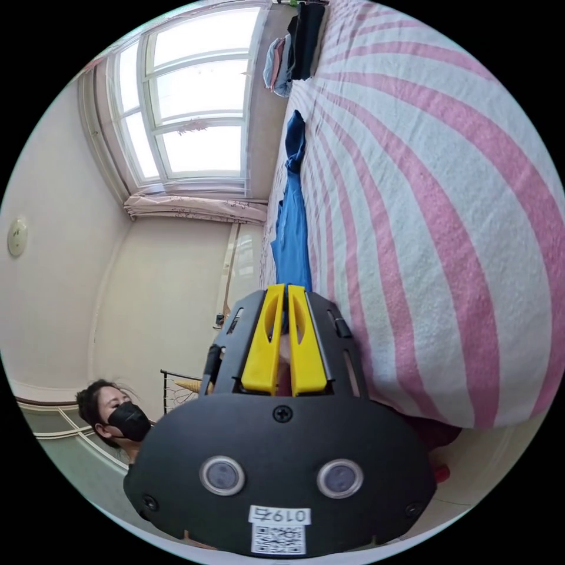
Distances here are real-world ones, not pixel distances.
How far does the spot at pixel (x=195, y=203) sit from the spot at pixel (x=216, y=320)? Tell me briefly. They're about 230cm apart.
Would the spot at pixel (x=165, y=205) be farther from the viewpoint than the spot at pixel (x=244, y=142)? Yes
I need the actual distance from the spot at pixel (x=165, y=205) to the spot at pixel (x=166, y=223), not the on-screen one. Tell me briefly. Close to 44cm.
What's the camera depth reading for the spot at pixel (x=216, y=320)? Tell me briefly. About 251cm from the camera.
In terms of distance from the camera, by what margin does the spot at pixel (x=195, y=203) exceed the spot at pixel (x=173, y=359)? Tell me briefly. by 42cm
depth check: the spot at pixel (x=166, y=223) beyond the spot at pixel (x=241, y=172)? Yes
What distance separates the spot at pixel (x=173, y=359) from the spot at pixel (x=244, y=142)? Tell me briefly. About 379cm, straight-line.
